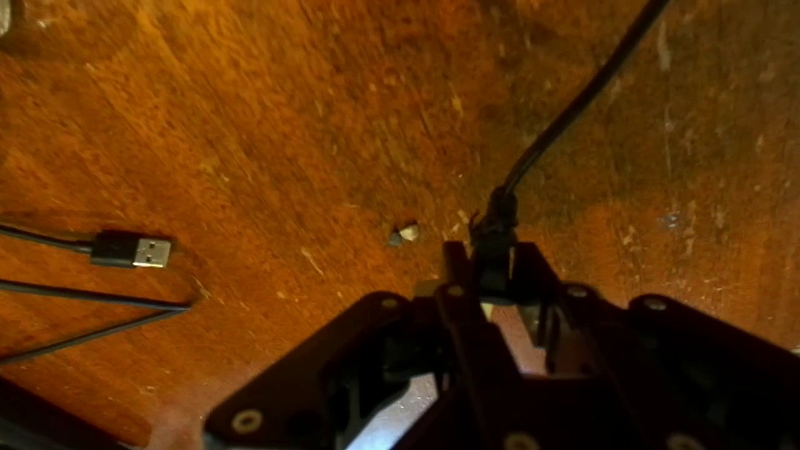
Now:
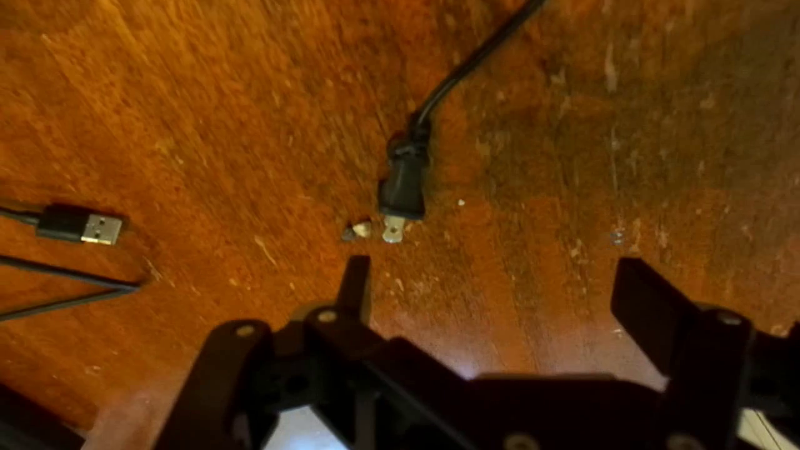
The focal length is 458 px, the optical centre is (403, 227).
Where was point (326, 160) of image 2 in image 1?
[371, 166]
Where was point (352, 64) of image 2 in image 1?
[395, 65]
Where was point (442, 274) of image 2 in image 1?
hidden
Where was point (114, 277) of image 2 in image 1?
[164, 299]
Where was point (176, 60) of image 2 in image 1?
[218, 78]
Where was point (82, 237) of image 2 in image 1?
[134, 263]
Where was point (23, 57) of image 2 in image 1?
[68, 88]
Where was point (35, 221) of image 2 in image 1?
[88, 250]
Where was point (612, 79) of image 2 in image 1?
[665, 57]
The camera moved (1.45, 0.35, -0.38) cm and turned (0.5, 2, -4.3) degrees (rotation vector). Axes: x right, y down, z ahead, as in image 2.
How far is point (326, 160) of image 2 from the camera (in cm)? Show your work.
Match in image 1: (371, 166)
Lens distortion: small
Corrected for the turn = (371, 166) rotated by (-0.5, -2, 4.3) degrees = (359, 167)
Parallax in x = 359 − 326 = 33 px
Pixels from centre = 359 − 403 = -44 px
Depth = (focal length × move right − pixels from centre × move ahead) ÷ parallax = (458 × 1.45 − (-44) × (-0.38)) ÷ 33 = (664.1 − 16.72) ÷ 33 = 647.38 ÷ 33 = 19.6 cm
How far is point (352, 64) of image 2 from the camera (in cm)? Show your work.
Match in image 1: (395, 65)
Lens distortion: small
Corrected for the turn = (395, 65) rotated by (-0.5, -2, 4.3) degrees = (391, 69)
Parallax in x = 391 − 352 = 39 px
Pixels from centre = 391 − 403 = -12 px
Depth = (focal length × move right − pixels from centre × move ahead) ÷ parallax = (458 × 1.45 − (-12) × (-0.38)) ÷ 39 = (664.1 − 4.56) ÷ 39 = 659.54 ÷ 39 = 16.9 cm
